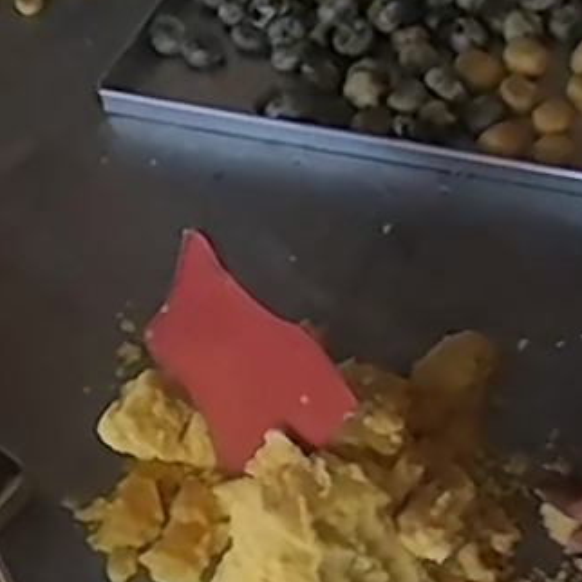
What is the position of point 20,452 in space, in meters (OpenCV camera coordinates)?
(-0.190, 0.115, 0.729)

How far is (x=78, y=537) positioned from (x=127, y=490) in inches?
1.95

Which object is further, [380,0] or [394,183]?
[380,0]

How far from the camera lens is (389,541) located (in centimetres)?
57.1

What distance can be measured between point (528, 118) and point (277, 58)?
244 mm

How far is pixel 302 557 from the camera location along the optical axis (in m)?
0.54

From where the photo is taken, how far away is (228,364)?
603 mm

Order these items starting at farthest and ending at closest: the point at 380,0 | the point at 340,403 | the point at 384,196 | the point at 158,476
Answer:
the point at 380,0 → the point at 384,196 → the point at 158,476 → the point at 340,403

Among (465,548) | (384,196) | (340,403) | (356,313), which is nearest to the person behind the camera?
(340,403)

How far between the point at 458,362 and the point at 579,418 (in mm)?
91

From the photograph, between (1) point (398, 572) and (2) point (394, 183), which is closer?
(1) point (398, 572)

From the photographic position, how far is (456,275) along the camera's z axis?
2.562 feet

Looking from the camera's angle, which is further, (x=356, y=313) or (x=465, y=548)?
(x=356, y=313)

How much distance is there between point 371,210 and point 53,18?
0.42m

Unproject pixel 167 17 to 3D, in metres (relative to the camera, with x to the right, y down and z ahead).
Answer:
(-0.115, -0.259, 0.994)

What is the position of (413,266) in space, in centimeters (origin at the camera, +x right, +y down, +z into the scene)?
(9.7, -1.9, 79.8)

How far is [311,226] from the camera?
82.5 cm

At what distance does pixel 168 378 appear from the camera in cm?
66.9

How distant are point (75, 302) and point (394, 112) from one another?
31.2cm

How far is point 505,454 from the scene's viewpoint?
65.9cm

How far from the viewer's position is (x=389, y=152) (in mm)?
849

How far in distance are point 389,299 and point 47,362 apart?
26.4 centimetres

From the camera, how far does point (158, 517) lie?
2.162 ft
